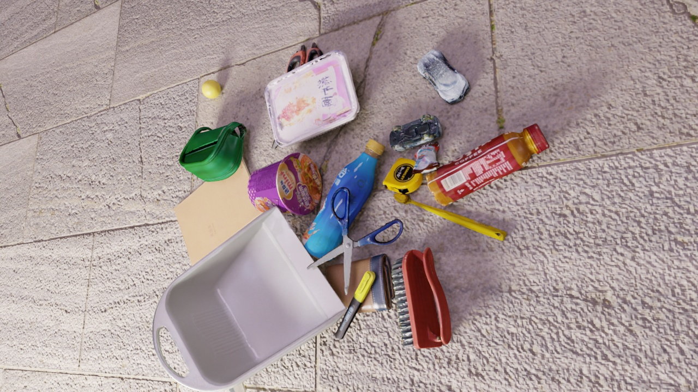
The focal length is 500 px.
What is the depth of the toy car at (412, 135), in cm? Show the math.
Edge pixels: (389, 141), (440, 123)
Physical size across the line of sight ~ 8.9 cm
Size in the image = sqrt((440 - 389)**2 + (141 - 123)**2) = 54 px
Depth = focal length * physical size / size in the image = 500 * 8.9 / 54 = 82.4 cm
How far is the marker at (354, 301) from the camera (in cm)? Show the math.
Edge pixels: (373, 271), (336, 339)
Physical size across the line of sight ~ 12.2 cm
Size in the image = sqrt((373 - 336)**2 + (339 - 271)**2) = 77 px
Depth = focal length * physical size / size in the image = 500 * 12.2 / 77 = 79.2 cm
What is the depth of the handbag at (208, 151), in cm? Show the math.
Edge pixels: (180, 154), (242, 154)
Physical size across the line of sight ~ 12.9 cm
Size in the image = 242 - 180 = 62 px
Depth = focal length * physical size / size in the image = 500 * 12.9 / 62 = 104.0 cm
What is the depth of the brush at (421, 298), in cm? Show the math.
Edge pixels: (412, 249), (429, 348)
Physical size across the line of sight ~ 14.8 cm
Size in the image = sqrt((429 - 412)**2 + (348 - 249)**2) = 100 px
Depth = focal length * physical size / size in the image = 500 * 14.8 / 100 = 74.0 cm
